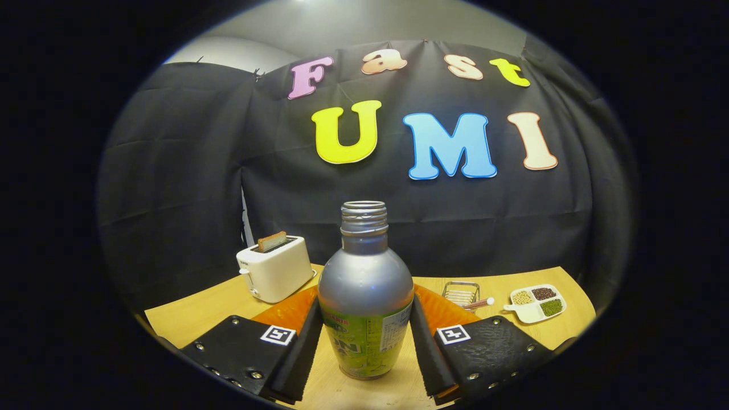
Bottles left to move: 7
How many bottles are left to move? 7 bottles
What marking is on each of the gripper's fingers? Each one has a square black and white marker on it.
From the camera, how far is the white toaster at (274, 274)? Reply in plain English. The distance between the lens and the white toaster at (274, 274) is 415 mm.
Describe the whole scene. A gripper with black and orange fingers is around a silver bottle over a light wooden table. Behind it on the table are a white toaster, a small wire rack and a divided white dish holding small bits of food. A black cloth hangs at the back with colourful letters on it.
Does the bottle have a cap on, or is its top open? Open, with no cap
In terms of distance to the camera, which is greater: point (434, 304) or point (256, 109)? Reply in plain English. Seen from the camera, of point (434, 304) and point (256, 109) the further one is point (256, 109).
